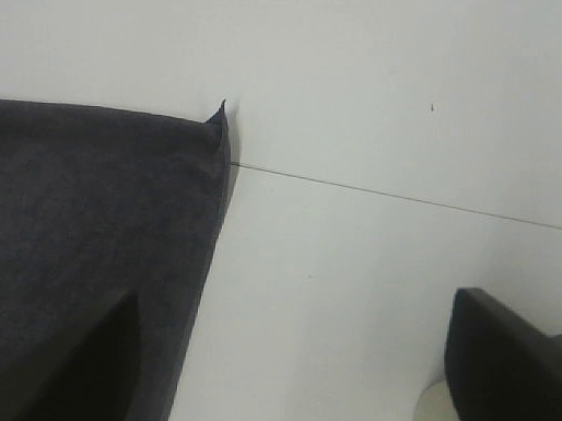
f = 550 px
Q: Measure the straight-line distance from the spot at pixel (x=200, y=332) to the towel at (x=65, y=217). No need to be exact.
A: about 0.15 m
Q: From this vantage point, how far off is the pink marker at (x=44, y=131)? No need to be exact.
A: not visible
